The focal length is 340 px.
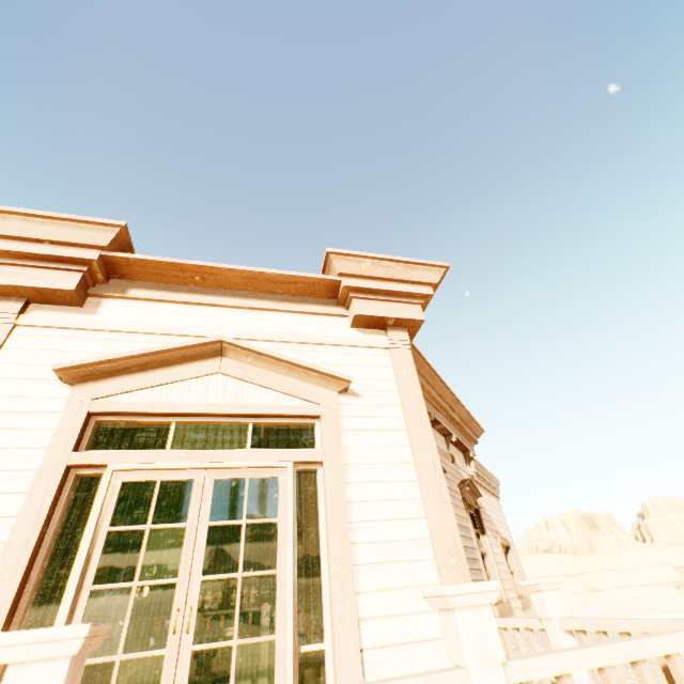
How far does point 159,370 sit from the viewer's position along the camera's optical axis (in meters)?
3.32

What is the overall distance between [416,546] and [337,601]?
786 millimetres

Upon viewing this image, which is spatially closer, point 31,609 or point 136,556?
point 31,609

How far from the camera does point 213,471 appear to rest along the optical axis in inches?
115

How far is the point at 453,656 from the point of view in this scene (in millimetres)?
927

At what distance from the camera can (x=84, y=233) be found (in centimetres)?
357

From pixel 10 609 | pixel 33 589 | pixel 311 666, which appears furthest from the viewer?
pixel 311 666

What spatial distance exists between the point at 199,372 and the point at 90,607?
11272mm

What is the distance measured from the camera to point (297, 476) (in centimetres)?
679

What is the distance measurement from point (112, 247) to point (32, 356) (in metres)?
1.32

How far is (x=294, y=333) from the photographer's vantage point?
399cm

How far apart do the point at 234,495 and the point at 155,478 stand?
5.22 meters

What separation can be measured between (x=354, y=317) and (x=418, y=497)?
2066 mm

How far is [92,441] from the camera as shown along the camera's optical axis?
307cm

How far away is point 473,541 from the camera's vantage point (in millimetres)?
6379

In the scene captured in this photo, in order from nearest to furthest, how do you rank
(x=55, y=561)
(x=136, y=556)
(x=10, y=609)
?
(x=10, y=609) → (x=55, y=561) → (x=136, y=556)

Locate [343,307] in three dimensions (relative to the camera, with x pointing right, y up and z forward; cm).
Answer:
(2, 45, 441)

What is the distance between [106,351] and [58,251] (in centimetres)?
117

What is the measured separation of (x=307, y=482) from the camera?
7184 mm

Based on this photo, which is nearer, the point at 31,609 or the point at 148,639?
the point at 31,609

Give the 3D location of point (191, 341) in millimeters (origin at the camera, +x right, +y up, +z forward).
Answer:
(-1492, 5, 3398)

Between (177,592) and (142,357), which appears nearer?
(177,592)

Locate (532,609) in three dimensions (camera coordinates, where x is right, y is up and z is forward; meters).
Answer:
(4.68, -6.57, 8.39)
